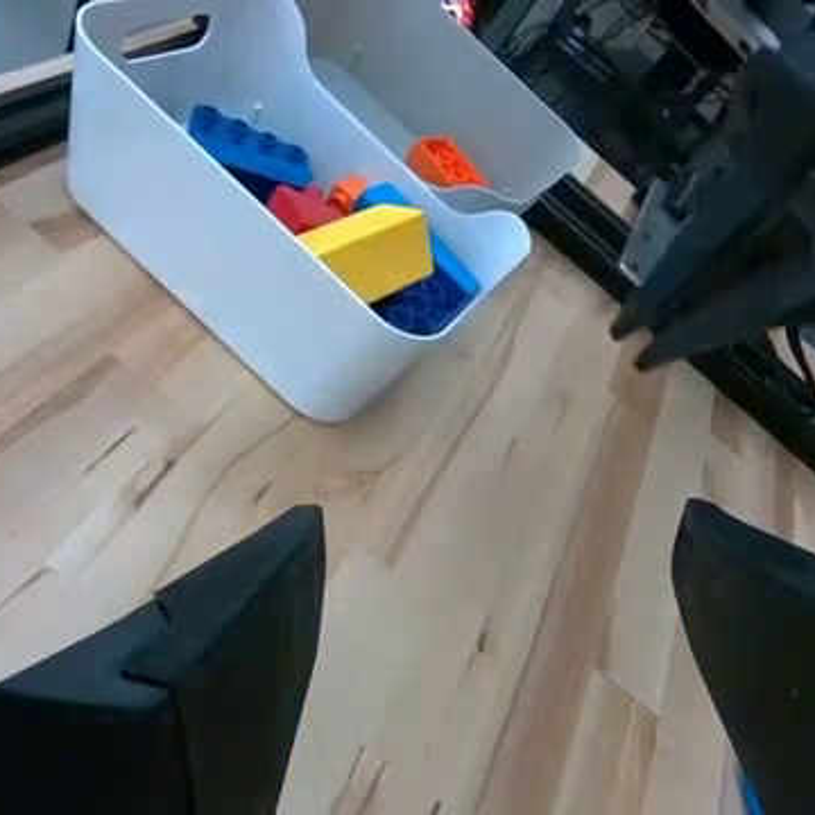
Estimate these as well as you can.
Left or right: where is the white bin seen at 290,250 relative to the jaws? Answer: Left
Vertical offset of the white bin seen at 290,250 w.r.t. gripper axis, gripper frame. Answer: 1.8 centimetres up
